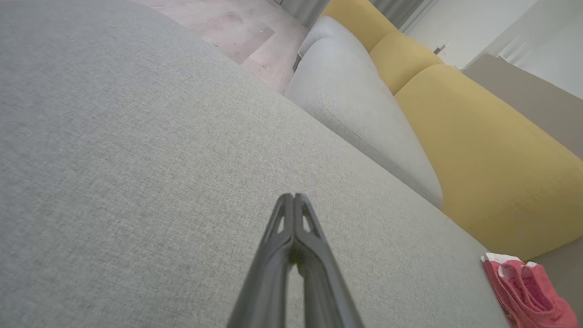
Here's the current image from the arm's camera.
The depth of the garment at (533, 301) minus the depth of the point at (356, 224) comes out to 86 millimetres.
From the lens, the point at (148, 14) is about 350 millimetres away.
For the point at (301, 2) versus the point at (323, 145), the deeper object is the point at (301, 2).
